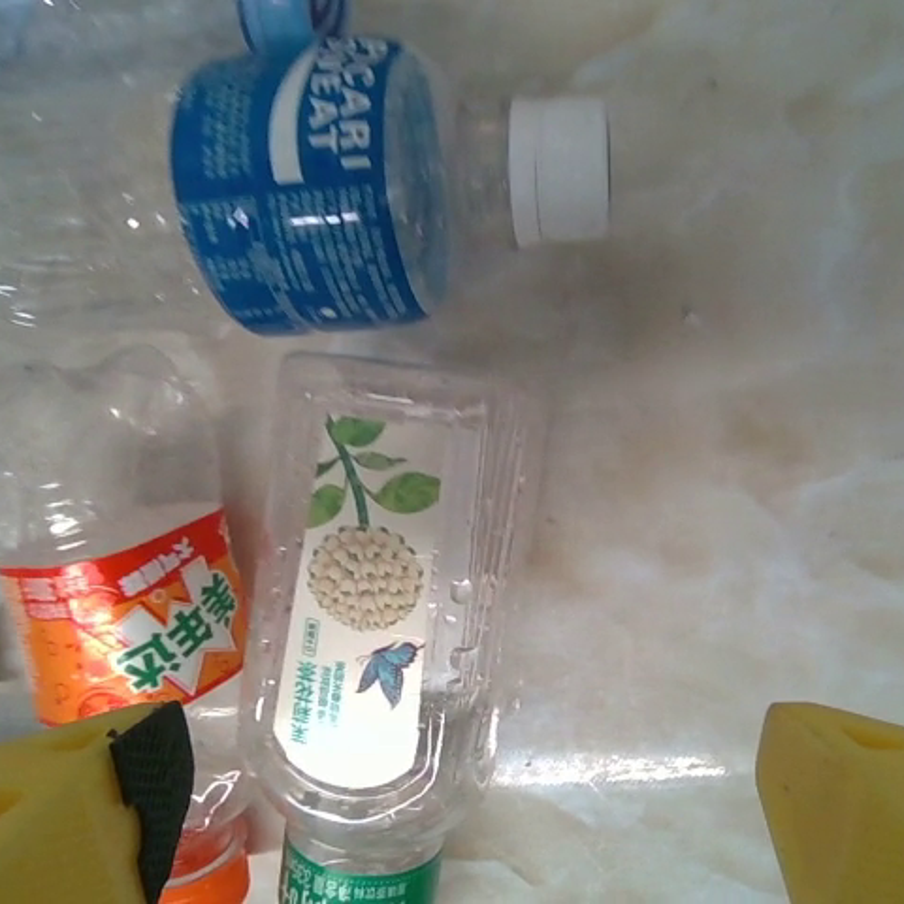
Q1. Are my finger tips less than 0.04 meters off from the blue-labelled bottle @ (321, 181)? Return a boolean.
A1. False

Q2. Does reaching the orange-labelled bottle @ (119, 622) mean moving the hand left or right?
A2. Left

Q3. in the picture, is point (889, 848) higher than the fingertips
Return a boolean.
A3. False

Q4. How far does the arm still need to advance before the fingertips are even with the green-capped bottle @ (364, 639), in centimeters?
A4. 5.1 centimeters

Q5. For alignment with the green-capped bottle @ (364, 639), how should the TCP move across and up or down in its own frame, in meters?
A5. Left 0.022 meters, then down 0.026 meters

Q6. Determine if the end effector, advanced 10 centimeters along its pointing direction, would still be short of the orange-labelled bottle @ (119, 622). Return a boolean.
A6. False

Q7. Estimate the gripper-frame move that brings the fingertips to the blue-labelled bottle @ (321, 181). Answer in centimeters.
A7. Left 2.9 centimeters, then up 5.9 centimeters, then forward 8.5 centimeters

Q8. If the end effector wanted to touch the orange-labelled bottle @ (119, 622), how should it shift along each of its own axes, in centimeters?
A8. Left 8.0 centimeters, then down 3.5 centimeters, then forward 6.7 centimeters

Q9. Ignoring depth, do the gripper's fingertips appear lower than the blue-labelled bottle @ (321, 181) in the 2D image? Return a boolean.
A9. True

